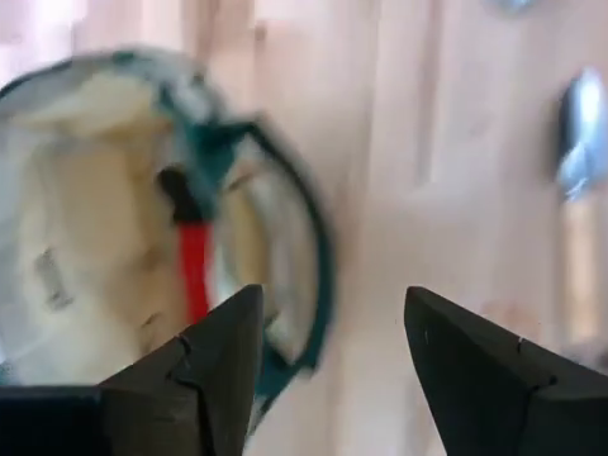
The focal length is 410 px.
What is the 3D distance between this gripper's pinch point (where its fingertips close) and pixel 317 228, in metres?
0.193

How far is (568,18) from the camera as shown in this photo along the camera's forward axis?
0.884 ft

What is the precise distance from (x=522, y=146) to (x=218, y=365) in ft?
0.917

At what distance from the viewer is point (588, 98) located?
10.64 inches

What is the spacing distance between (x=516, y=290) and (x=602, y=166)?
0.327 feet

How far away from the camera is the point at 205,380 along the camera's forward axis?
6.1 cm

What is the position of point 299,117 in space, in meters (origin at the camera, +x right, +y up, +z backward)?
(-0.003, 0.080, -0.297)

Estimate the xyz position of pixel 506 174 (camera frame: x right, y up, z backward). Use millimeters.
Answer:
(139, 37, -283)

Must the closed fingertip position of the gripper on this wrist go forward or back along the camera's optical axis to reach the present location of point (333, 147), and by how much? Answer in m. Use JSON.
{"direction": "forward", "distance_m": 0.186}

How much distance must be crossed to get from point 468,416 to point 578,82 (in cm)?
27.8

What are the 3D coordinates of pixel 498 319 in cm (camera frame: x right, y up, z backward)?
(13.9, -6.6, -29.3)

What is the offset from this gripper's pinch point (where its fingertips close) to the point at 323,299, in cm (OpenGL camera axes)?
(0.6, -3.4, -19.8)

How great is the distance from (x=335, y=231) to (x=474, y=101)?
131mm

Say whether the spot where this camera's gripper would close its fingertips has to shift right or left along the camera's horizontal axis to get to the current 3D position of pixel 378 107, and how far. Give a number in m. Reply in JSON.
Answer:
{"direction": "right", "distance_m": 0.043}

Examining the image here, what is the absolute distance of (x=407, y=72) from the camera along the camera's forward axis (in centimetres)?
28.5

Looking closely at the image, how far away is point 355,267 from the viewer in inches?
11.90

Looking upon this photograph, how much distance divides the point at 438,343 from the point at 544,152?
9.72 inches

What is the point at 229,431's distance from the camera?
76 millimetres

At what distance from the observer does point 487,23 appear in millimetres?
276

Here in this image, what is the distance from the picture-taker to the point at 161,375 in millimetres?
61

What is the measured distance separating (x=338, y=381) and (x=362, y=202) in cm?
13.8

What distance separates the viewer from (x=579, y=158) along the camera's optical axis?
27.2 cm
